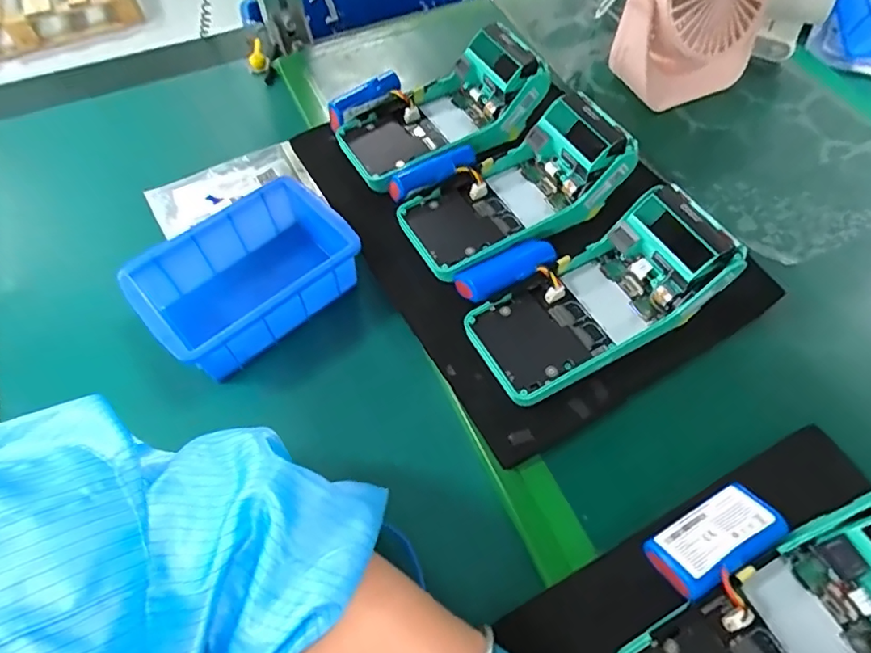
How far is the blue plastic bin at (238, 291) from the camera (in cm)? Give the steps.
Edges: (154, 337), (332, 209)
Real span ≈ 16.1 cm
Span in pixels = √((332 − 154)² + (337 − 209)²) = 219 px
Focal length ≈ 540 px
Distance from the camera = focal length × real span / span in pixels = 540 × 16.1 / 219 = 39.7 cm
